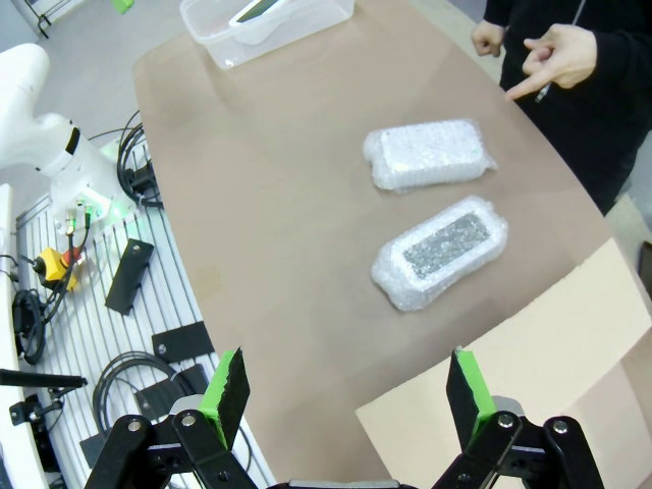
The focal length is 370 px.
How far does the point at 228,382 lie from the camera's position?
11.6cm

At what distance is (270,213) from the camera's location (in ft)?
1.704

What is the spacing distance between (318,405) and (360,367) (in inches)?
2.78

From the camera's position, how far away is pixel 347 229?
0.498 metres

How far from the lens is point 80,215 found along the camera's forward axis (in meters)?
0.670

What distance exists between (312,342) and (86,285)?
55.3cm

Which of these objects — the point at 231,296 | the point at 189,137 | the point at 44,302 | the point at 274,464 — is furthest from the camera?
the point at 44,302

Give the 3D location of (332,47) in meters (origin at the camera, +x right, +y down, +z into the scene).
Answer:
(0.012, -0.384, 0.620)

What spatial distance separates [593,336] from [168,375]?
2.047ft

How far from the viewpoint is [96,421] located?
56.6 cm

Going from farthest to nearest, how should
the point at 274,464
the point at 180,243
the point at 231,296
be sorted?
1. the point at 180,243
2. the point at 231,296
3. the point at 274,464

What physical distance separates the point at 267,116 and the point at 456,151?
0.310 meters

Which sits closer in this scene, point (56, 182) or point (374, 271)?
point (374, 271)

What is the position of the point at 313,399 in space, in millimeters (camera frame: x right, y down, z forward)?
(-16, 181, 431)

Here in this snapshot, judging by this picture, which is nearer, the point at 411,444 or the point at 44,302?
the point at 411,444

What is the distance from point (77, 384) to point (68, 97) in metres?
2.447

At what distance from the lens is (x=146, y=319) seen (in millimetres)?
641

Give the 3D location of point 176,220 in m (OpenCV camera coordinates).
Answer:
(-0.229, -0.049, 0.534)

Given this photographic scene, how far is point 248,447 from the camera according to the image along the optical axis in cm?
54.9

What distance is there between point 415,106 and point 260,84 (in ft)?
0.900

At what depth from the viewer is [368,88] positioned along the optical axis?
1.893ft

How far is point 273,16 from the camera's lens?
21.23 inches

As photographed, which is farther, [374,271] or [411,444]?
[374,271]
